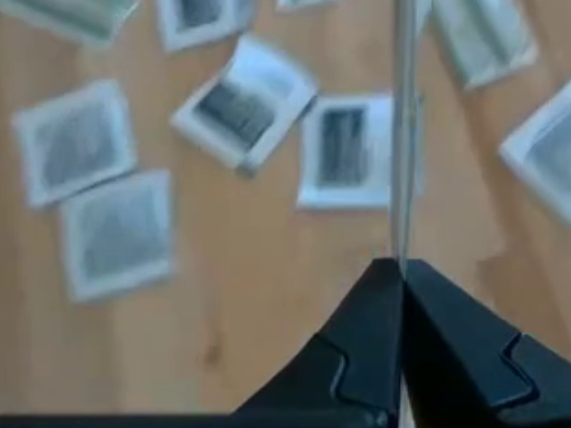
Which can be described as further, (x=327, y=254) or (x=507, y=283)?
(x=327, y=254)

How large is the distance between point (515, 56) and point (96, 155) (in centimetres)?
20.6

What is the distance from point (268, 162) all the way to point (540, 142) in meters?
0.123

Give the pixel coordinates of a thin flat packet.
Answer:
(406, 81)

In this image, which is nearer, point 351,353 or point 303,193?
point 351,353

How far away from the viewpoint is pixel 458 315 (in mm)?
80

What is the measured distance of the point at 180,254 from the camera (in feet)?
0.929

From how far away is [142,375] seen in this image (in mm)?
276

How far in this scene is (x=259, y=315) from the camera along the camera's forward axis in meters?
0.268

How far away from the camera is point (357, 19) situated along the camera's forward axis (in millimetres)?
285

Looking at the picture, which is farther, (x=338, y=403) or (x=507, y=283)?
(x=507, y=283)

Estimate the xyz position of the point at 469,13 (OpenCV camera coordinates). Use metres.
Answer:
(0.087, -0.095, 0.271)

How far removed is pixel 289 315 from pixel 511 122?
0.130 meters

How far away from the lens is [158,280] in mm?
283

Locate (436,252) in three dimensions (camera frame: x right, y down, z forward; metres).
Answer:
(0.065, 0.017, 0.253)

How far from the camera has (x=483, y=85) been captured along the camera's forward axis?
0.262 metres

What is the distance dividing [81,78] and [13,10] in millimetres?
63

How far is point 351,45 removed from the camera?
0.929 ft
